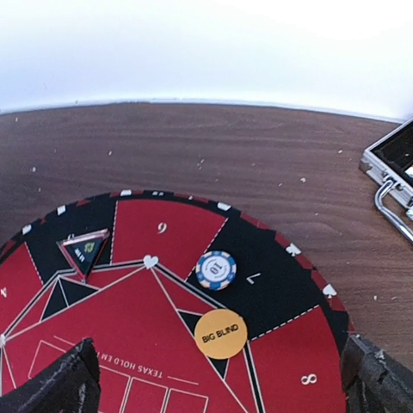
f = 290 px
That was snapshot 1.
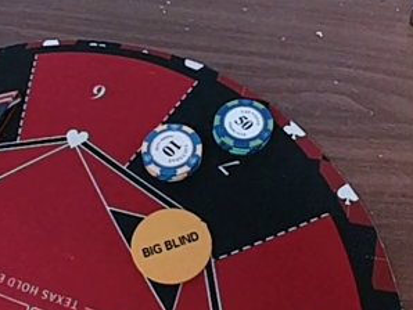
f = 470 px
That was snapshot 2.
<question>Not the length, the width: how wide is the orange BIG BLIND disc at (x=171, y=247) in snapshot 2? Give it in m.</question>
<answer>0.048 meters</answer>
